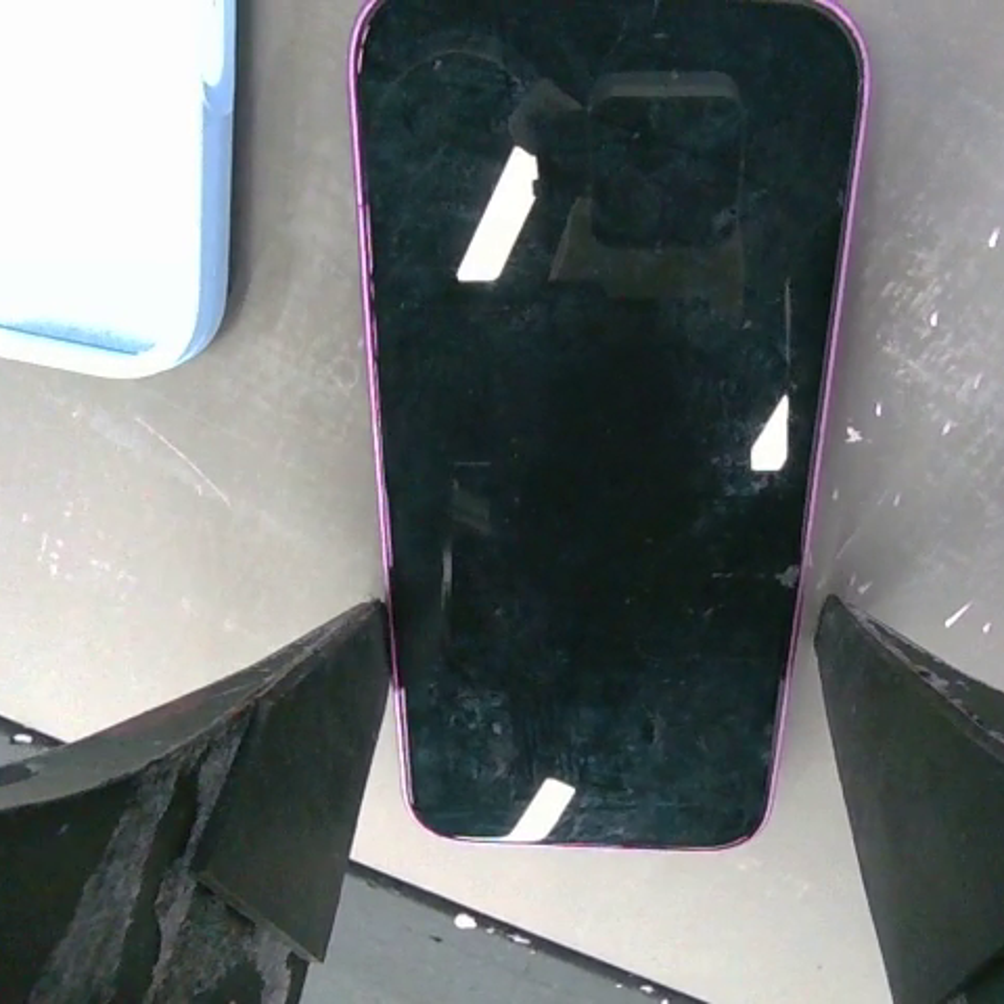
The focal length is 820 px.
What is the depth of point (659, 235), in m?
0.12
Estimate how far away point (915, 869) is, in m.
0.10
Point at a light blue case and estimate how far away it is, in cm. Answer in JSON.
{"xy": [93, 103], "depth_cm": 11.8}
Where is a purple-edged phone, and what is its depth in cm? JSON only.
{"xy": [605, 189], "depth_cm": 11.4}
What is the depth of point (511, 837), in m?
0.16
